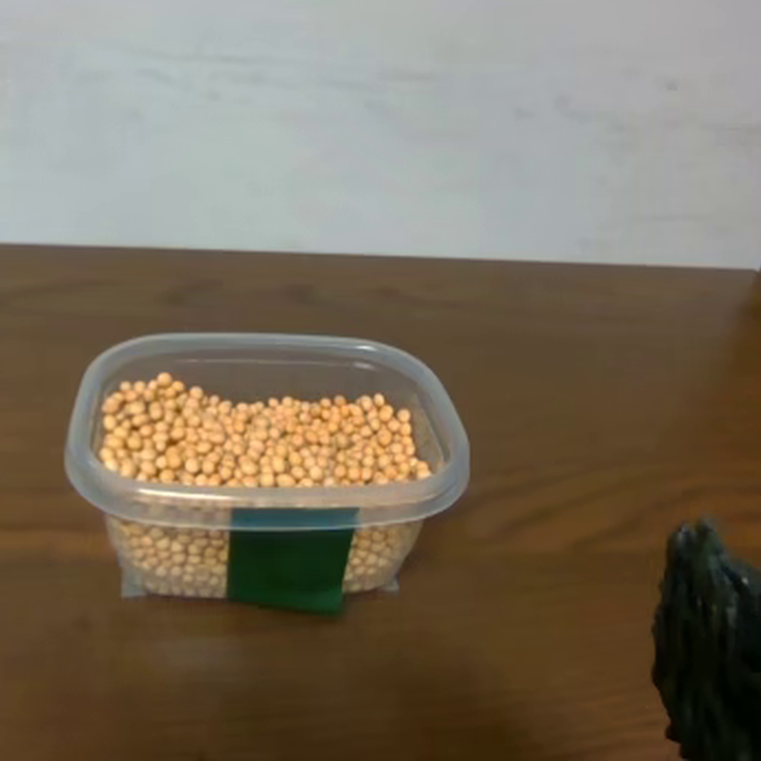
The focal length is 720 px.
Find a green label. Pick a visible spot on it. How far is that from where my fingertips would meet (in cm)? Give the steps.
Where the fingertips would meet: at (285, 623), depth ≈ 9.5 cm
Green label: at (285, 561), depth ≈ 27.6 cm
Forward = object depth − fingertip depth = 27.6 − 9.5 = 18.1 cm
Right of the fingertips ≈ 0.0 cm
Down from the fingertips ≈ 4.3 cm
Distance = √(forward² + right² + down²) = √(18.1² + 0.0² + 4.3²) = 18.6 cm
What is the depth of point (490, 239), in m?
0.642
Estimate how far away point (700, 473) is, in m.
0.402
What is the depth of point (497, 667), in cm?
28.2
